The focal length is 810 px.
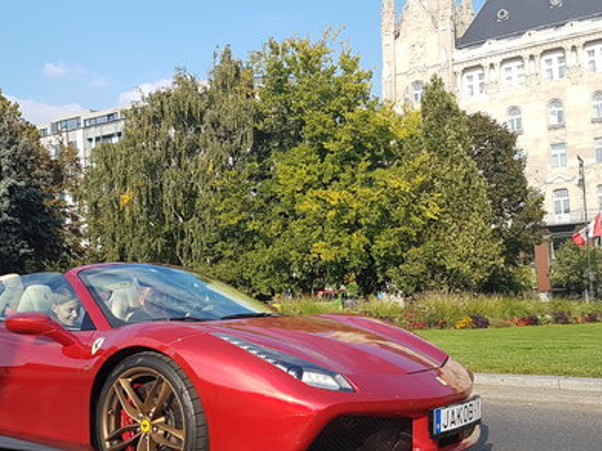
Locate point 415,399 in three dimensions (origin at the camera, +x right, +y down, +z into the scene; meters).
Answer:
(0.59, 0.90, 4.20)

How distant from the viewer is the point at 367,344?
4.77 m

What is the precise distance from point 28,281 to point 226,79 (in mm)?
37646

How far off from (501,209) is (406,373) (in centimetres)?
5616

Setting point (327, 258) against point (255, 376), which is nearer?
point (255, 376)

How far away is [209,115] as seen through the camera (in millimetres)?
40411

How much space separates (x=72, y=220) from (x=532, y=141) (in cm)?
4401

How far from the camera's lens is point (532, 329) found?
73.6 feet

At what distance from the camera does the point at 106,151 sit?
4040 cm

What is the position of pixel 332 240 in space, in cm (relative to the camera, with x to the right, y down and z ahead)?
(138, 64, 3549)

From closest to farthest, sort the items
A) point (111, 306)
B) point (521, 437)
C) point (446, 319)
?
point (111, 306) < point (521, 437) < point (446, 319)

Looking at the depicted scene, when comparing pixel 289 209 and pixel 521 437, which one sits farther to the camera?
pixel 289 209

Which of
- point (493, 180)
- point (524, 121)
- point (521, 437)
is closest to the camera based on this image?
point (521, 437)

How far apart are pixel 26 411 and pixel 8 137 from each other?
3824 cm

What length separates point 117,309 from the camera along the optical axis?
4968mm

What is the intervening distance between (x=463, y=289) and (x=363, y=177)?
762 centimetres

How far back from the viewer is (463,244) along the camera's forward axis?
37.9m

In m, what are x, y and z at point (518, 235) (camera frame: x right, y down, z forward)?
(15.20, 0.70, 56.99)

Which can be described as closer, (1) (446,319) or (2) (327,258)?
(1) (446,319)

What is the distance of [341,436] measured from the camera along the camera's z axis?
399 cm

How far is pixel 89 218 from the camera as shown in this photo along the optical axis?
41251 millimetres

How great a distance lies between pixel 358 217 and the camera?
117ft

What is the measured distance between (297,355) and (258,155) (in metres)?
36.8
